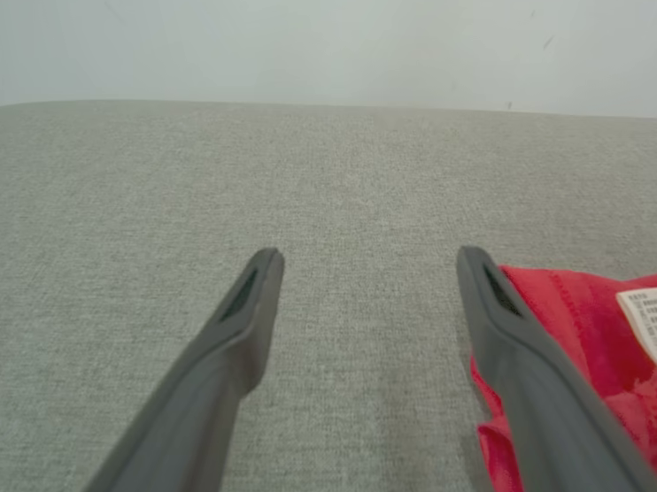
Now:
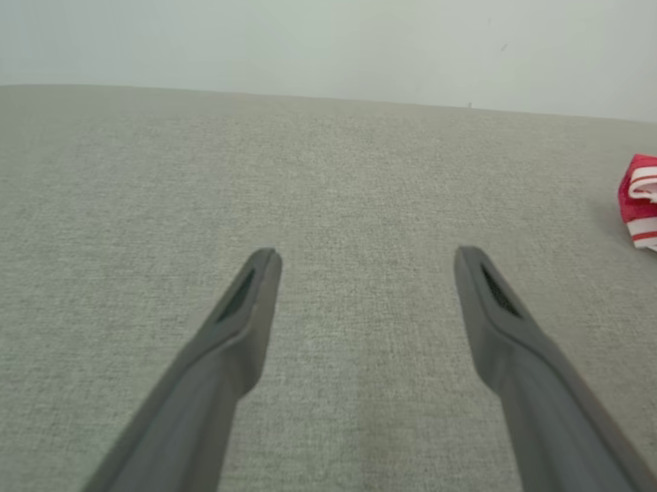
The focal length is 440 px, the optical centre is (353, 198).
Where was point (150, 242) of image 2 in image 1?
[183, 293]
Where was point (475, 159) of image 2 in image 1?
[542, 178]
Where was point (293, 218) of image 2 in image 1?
[342, 258]
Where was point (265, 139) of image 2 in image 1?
[303, 160]
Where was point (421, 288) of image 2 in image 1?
hidden
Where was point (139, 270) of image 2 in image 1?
[170, 329]
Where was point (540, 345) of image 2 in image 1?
on the gripper
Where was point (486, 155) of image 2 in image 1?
[553, 172]
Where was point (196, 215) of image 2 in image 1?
[232, 257]
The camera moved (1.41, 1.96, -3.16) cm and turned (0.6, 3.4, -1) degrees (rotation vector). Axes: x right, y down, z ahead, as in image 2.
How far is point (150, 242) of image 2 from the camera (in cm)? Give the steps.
Same point in image 1: (183, 293)
Lens distortion: small
Corrected for the turn = (183, 293) rotated by (-0.6, -3.4, 1) degrees = (150, 297)
Shift in y = 297 - 242 = 55 px
Pixels from centre = 297 - 198 = 99 px
Depth = (focal length × move down - pixels from centre × move ahead) / shift = (440 × 1.96 - 99 × (-3.16)) / 55 = (862.4 - (-312.84)) / 55 = 1175.24 / 55 = 21.4 cm
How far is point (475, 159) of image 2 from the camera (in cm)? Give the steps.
Same point in image 1: (542, 178)
Lens distortion: small
Corrected for the turn = (542, 178) rotated by (-0.6, -3.4, 1) degrees = (512, 186)
Shift in x = 512 - 475 = 37 px
Pixels from centre = 512 - 353 = 159 px
Depth = (focal length × move right - pixels from centre × move ahead) / shift = (440 × 1.41 - 159 × (-3.16)) / 37 = (620.4 - (-502.44)) / 37 = 1122.84 / 37 = 30.3 cm
